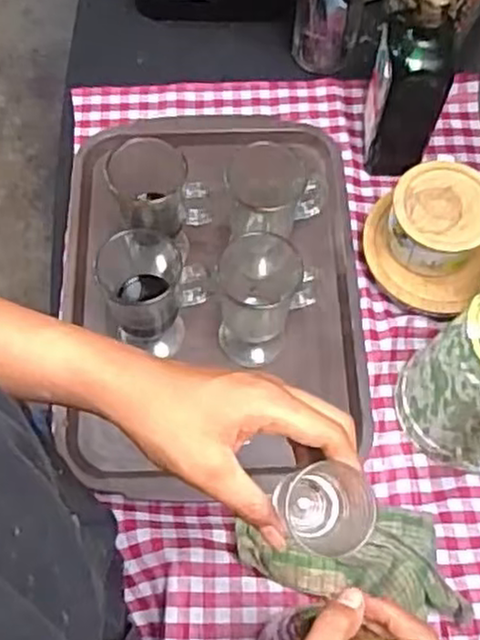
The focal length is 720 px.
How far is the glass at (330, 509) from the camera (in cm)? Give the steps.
Opposite edges: (273, 505), (376, 506)
Real size ≈ 5.6 cm
Size in the image = √((376 − 273)² + (506 − 505)²) = 103 px
Distance from the camera = focal length × real size / size in the image = 720 × 5.6 / 103 = 39.1 cm
